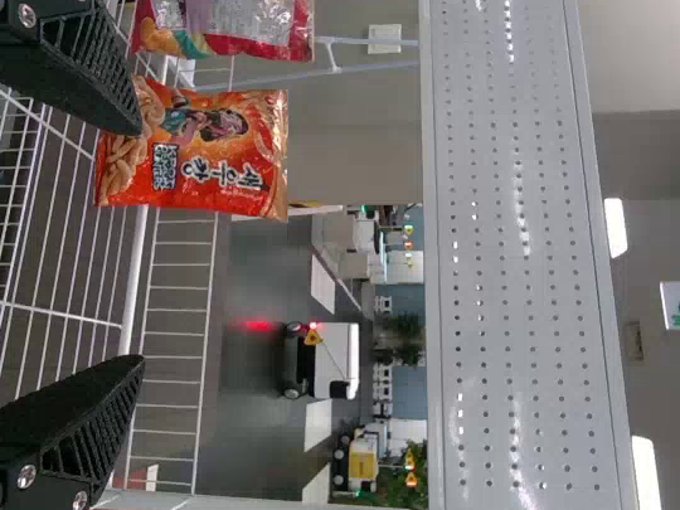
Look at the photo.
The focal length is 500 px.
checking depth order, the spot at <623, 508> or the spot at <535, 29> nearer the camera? the spot at <623, 508>
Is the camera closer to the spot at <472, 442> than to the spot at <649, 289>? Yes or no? yes
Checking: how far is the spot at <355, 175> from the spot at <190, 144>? 1594 mm
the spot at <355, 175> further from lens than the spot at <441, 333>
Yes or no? yes
